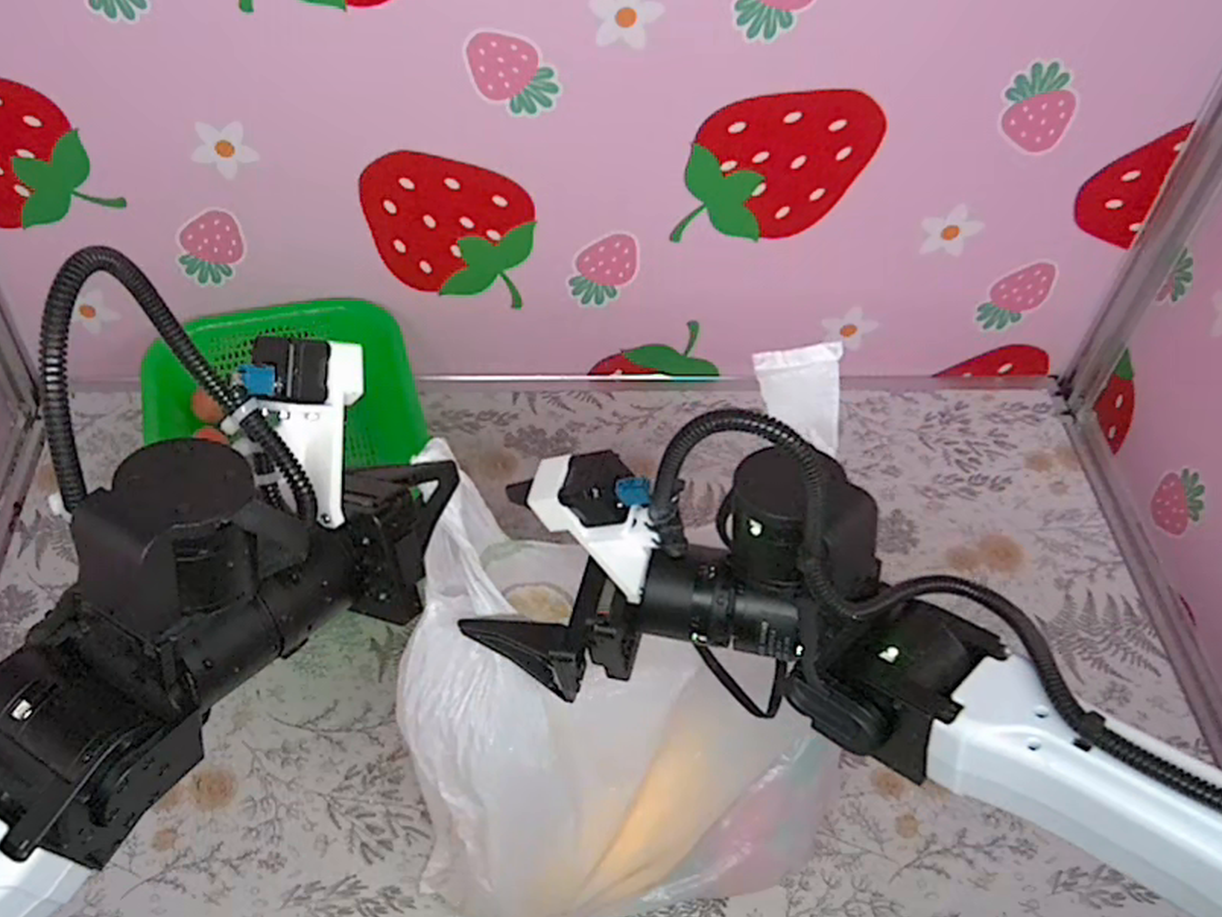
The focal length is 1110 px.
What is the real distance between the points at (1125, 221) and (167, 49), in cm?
94.4
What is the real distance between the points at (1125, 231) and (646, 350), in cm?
49.7
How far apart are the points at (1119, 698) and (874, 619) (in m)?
0.57
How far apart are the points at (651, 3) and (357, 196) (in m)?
0.33
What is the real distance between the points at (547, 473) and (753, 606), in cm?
13.5
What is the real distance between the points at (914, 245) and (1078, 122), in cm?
18.1
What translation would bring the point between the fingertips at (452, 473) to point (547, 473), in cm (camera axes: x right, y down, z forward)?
5.3, 0.1, -4.2
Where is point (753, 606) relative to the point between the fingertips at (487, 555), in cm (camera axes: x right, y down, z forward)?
14.6, 2.3, -8.2
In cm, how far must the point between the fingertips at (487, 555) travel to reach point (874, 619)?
23.2
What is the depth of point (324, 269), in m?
1.17
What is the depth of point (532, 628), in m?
0.62
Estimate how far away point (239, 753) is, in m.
0.96
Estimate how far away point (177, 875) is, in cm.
89.4
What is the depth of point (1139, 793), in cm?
48.2
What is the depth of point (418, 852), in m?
0.90
